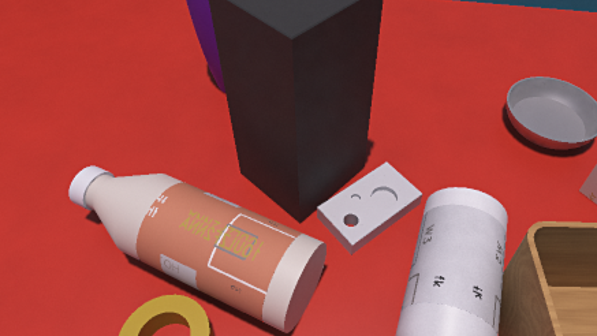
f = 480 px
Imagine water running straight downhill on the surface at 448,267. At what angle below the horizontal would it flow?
approximately 17 deg
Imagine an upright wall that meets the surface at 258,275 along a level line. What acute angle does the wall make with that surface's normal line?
approximately 33 deg
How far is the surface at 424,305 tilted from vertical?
approximately 52 deg
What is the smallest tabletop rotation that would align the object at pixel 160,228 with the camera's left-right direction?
approximately 28 deg
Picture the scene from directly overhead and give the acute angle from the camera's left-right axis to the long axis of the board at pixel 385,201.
approximately 36 deg
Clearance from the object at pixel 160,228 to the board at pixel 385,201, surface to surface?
approximately 2.4 centimetres
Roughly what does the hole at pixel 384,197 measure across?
approximately 2.1 centimetres
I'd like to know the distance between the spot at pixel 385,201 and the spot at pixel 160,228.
approximately 16.7 centimetres
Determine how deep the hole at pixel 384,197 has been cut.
approximately 0.5 centimetres
